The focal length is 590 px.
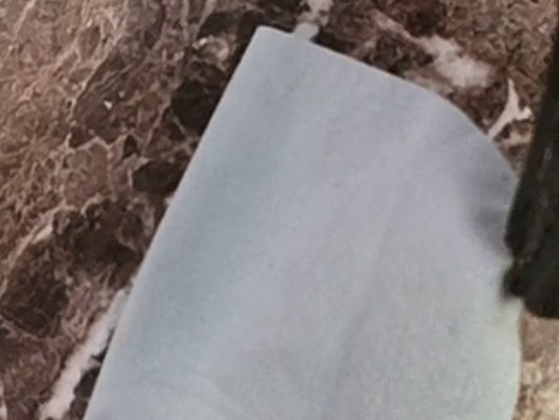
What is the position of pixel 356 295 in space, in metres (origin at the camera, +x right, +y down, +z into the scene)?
(0.014, 0.016, 0.108)

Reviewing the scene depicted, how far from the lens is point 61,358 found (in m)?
0.125

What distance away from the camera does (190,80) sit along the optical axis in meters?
0.126

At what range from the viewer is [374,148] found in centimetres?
11.3

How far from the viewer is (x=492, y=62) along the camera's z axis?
4.45 inches

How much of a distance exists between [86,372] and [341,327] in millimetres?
58

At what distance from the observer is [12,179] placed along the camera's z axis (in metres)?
0.133

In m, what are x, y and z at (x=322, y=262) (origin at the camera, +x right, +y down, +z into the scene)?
(0.008, 0.010, 0.112)

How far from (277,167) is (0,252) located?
71 millimetres

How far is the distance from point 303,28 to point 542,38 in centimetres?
5.1

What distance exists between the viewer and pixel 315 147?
11.6 centimetres

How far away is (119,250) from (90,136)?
0.089 ft

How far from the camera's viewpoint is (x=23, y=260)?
130mm

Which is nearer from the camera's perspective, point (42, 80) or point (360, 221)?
point (360, 221)

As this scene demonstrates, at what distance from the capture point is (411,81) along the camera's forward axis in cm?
11.6

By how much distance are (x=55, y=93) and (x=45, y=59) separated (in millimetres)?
10

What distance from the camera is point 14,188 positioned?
13.2 cm

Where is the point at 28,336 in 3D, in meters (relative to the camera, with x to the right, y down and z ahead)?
(-0.058, 0.030, 0.127)

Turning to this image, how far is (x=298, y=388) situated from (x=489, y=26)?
0.271 ft
